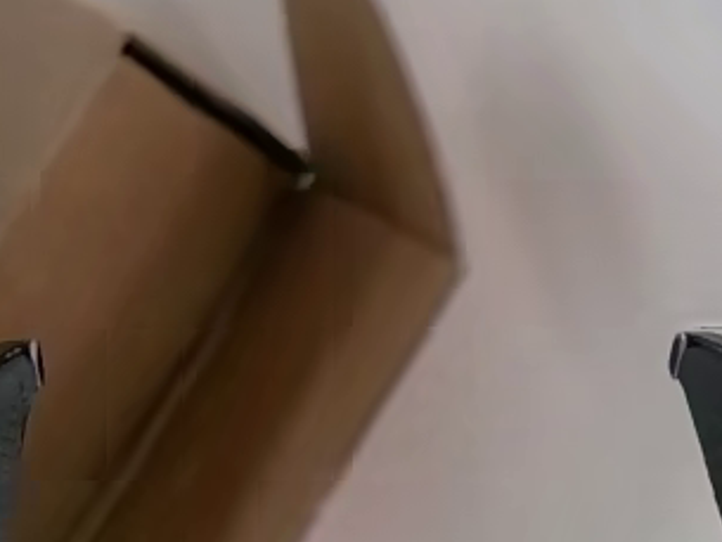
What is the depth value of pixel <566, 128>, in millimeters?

Roughly 144 millimeters.

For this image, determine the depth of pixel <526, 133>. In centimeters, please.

Roughly 15 centimeters.

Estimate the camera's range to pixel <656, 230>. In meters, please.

Roughly 0.13 meters.

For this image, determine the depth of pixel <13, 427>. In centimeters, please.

Roughly 9 centimeters.

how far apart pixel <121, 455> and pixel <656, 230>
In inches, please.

Roughly 4 inches.

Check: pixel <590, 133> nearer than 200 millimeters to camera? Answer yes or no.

Yes.

